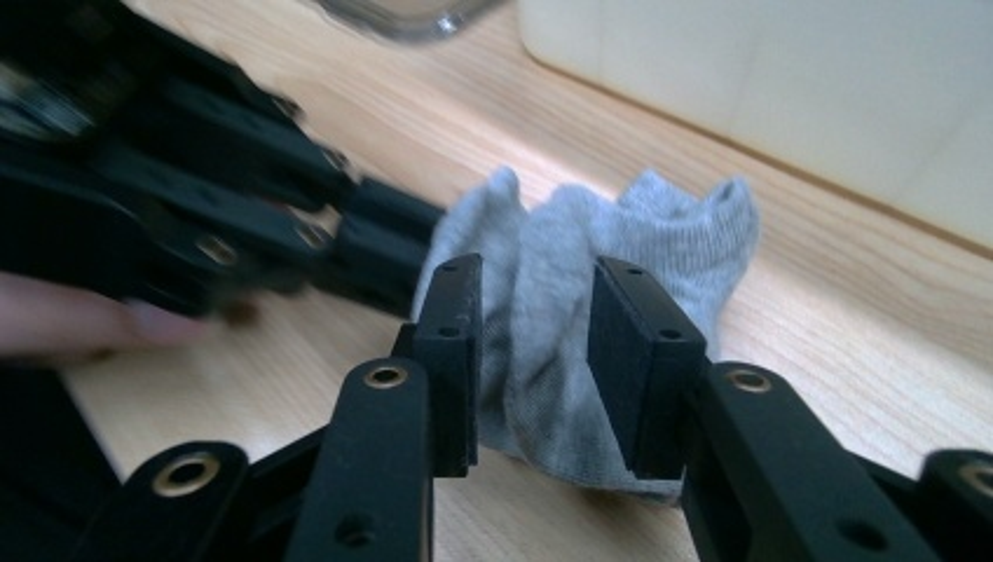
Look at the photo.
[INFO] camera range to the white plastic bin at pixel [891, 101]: 14 cm.
